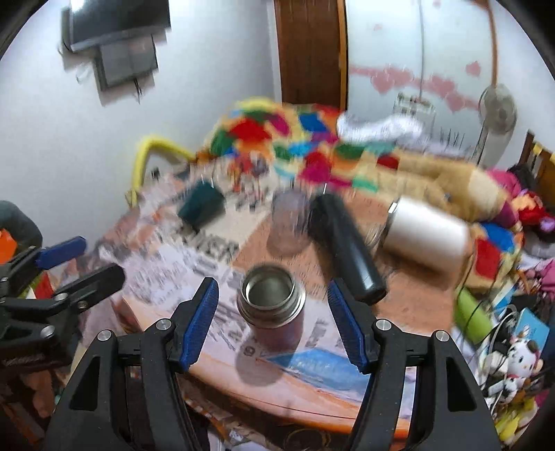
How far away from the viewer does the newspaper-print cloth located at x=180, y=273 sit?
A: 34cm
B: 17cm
A
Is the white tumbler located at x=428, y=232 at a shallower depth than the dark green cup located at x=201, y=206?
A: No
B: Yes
B
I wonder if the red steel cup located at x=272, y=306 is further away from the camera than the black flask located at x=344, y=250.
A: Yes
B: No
B
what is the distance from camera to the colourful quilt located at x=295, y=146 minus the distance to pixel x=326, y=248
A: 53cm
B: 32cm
A
